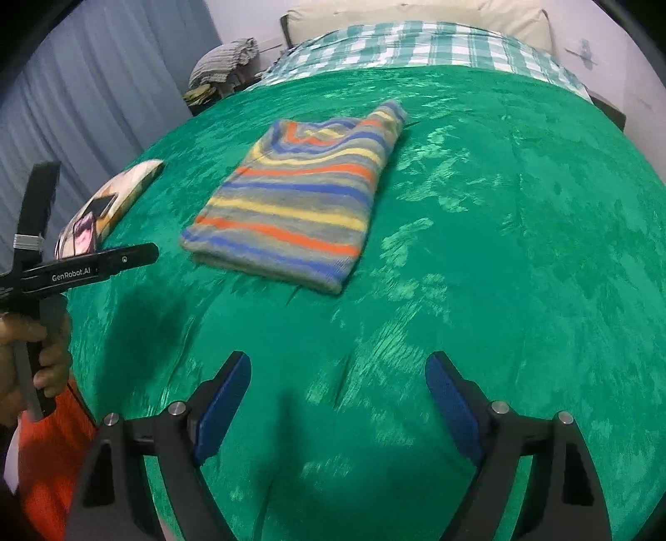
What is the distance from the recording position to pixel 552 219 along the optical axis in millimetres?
152

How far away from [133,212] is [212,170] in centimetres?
20.9

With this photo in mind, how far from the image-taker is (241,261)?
198mm

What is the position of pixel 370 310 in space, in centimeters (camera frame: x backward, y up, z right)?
(-15.2, -1.5, 2.0)

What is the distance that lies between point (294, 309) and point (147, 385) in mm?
145

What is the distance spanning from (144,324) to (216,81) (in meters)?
2.21

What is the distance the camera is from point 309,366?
0.461 ft

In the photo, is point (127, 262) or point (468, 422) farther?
point (127, 262)

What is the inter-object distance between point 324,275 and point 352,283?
0.064ft

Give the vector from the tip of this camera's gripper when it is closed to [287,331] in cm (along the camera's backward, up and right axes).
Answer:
(-2.7, 0.7, -3.2)

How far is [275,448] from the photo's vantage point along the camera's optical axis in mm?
117

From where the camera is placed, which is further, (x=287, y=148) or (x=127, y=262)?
(x=287, y=148)

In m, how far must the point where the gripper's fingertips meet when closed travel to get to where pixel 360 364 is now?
0.01

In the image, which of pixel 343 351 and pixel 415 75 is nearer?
pixel 343 351

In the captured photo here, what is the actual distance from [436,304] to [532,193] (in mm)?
155

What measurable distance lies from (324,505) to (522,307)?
0.519 ft

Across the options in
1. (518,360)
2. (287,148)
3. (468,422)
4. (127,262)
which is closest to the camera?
(468,422)

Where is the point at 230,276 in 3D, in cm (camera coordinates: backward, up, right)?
(-19.8, 0.8, -8.7)

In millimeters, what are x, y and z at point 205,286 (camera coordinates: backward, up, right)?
(-199, -1, -112)

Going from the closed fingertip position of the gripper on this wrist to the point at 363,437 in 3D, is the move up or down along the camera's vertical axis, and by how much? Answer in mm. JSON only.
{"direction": "down", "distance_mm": 40}

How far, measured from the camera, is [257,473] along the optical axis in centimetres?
10.9

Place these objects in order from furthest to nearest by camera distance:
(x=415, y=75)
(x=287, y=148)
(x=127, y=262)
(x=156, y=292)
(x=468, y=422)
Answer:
1. (x=415, y=75)
2. (x=287, y=148)
3. (x=156, y=292)
4. (x=127, y=262)
5. (x=468, y=422)

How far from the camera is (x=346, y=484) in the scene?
0.327 feet

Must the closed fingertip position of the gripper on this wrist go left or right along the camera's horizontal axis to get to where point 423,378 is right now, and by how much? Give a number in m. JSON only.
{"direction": "right", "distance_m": 0.044}

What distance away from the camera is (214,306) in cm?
18.4

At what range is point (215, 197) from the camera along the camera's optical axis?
26.2 cm

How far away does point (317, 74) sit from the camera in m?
0.75
